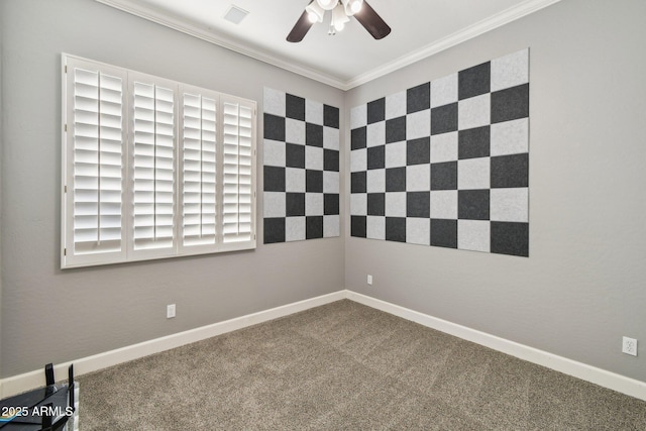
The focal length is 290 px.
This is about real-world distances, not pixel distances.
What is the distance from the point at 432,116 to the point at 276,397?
2.73 meters

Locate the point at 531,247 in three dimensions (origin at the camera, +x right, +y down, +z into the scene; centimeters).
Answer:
(163, 25, 228)

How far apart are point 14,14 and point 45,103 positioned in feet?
1.79

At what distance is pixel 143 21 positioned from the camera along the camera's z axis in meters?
2.30

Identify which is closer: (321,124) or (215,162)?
(215,162)

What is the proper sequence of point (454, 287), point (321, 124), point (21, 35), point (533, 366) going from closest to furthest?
point (21, 35)
point (533, 366)
point (454, 287)
point (321, 124)

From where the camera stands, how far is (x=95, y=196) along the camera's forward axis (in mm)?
2051

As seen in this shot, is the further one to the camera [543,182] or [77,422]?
[543,182]

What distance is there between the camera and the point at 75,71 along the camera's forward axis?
6.51ft

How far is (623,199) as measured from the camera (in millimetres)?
1888

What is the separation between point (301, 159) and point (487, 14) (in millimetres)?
2088

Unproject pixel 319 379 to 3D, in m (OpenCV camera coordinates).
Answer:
(-0.02, 1.14, 2.04)

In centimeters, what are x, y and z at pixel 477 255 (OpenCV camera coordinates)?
(137, 36, 259)

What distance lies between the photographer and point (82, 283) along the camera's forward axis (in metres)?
2.08

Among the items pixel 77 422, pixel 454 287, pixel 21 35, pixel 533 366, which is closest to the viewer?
pixel 77 422

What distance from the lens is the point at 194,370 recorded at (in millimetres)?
2121

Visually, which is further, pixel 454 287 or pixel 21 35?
pixel 454 287

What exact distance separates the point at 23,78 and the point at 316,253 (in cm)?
279

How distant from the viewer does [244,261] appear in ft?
9.45

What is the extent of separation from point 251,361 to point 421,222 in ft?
6.61

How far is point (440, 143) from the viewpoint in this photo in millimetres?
2814

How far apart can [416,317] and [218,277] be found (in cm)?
202

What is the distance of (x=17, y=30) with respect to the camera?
1849 mm
